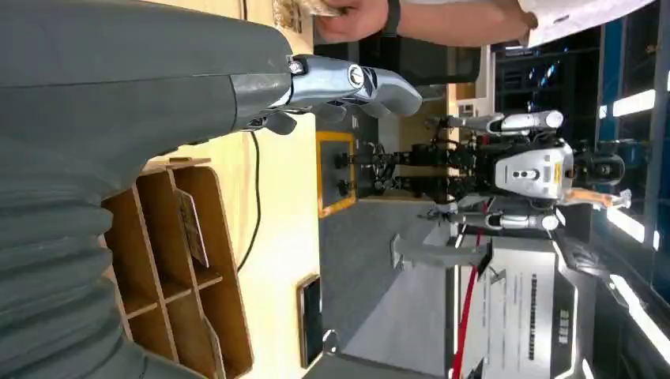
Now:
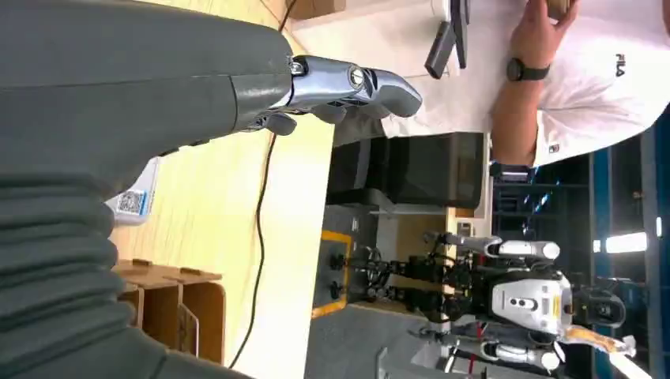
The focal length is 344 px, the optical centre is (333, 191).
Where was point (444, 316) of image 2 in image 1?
[450, 197]
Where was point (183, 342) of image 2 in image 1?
[185, 221]
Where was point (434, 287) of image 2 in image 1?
[439, 172]
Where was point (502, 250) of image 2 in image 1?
[504, 126]
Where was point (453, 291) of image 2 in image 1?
[458, 173]
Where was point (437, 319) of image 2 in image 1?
[443, 200]
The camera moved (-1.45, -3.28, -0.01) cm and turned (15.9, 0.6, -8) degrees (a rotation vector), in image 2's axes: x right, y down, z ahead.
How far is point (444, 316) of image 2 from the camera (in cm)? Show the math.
Match in image 1: (450, 197)
Lens distortion: small
Without the rotation = (450, 197) rotated by (-15.9, -0.6, 8) degrees = (443, 312)
Shift in y = 312 − 316 = -4 px, too small to triangulate
Depth by eye ≈ 217.5 cm
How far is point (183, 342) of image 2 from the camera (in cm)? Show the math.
Match in image 1: (185, 221)
Lens distortion: small
Without the rotation = (185, 221) rotated by (-15.9, -0.6, 8) degrees = (162, 299)
Shift in y = 299 − 342 = -43 px
Pixels from centre = 299 − 191 = 108 px
Depth = (focal length × move down − pixels from centre × move ahead) ÷ shift = (344 × (-3.28) − 108 × (-0.01)) ÷ (-43) = (-1128.32 − (-1.08)) ÷ (-43) = -1127.24 ÷ (-43) = 26.2 cm
